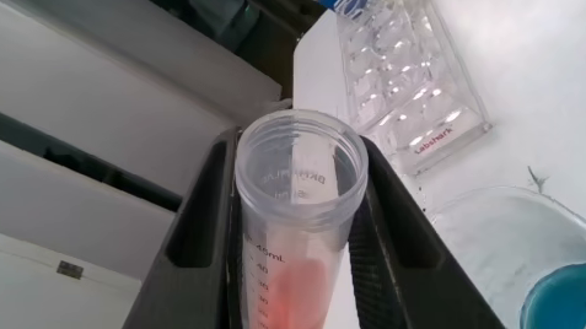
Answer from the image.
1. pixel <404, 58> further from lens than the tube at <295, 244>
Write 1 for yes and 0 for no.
1
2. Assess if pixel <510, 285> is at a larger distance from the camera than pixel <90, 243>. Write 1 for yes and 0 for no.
0
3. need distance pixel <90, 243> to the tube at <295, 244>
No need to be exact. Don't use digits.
ninety-nine centimetres
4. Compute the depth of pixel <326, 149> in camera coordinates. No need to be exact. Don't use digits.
eleven centimetres
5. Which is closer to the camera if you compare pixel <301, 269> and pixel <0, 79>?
pixel <301, 269>
